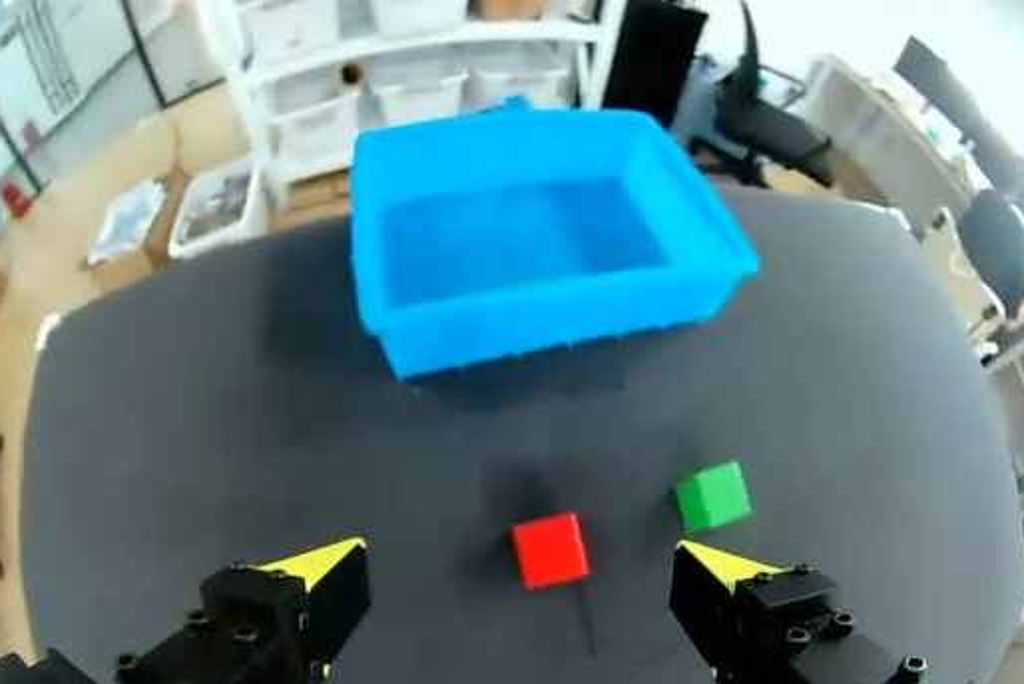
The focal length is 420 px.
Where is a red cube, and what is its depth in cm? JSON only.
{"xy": [552, 547], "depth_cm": 18.8}
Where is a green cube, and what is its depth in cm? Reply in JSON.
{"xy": [712, 495], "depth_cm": 20.5}
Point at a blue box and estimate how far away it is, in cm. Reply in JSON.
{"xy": [542, 314], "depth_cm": 21.7}
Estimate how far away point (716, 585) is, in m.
0.07
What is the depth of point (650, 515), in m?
0.23
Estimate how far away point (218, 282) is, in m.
0.26
